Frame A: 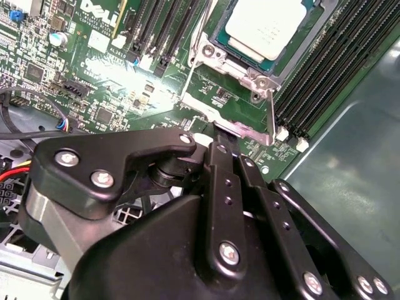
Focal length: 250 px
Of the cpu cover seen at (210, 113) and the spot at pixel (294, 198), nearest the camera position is the spot at pixel (294, 198).
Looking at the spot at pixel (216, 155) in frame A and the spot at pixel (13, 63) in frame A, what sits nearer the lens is the spot at pixel (216, 155) in frame A.
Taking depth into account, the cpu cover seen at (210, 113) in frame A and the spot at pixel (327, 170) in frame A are 98 mm apart.
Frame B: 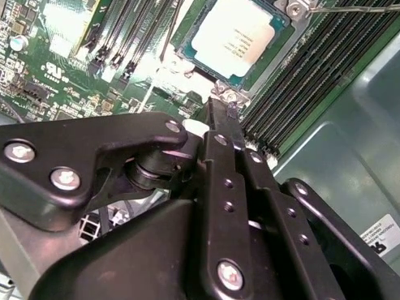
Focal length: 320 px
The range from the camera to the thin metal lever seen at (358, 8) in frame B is 195 mm.
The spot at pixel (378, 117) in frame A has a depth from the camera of 163 mm.
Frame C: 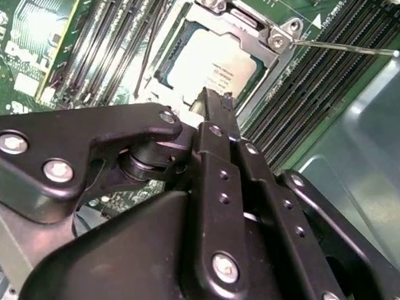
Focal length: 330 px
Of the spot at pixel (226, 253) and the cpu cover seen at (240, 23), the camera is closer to the spot at pixel (226, 253).
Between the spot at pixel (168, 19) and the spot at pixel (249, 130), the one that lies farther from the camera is the spot at pixel (249, 130).
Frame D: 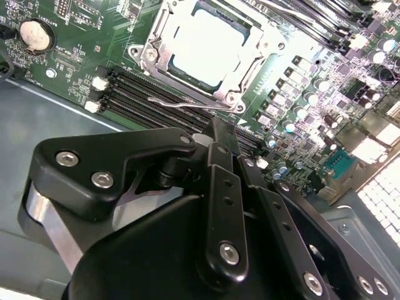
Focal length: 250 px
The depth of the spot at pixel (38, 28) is 172 mm.
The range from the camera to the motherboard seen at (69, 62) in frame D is 190 mm.
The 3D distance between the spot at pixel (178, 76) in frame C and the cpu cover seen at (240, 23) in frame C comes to 47 mm.
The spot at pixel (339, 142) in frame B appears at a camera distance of 215 mm.
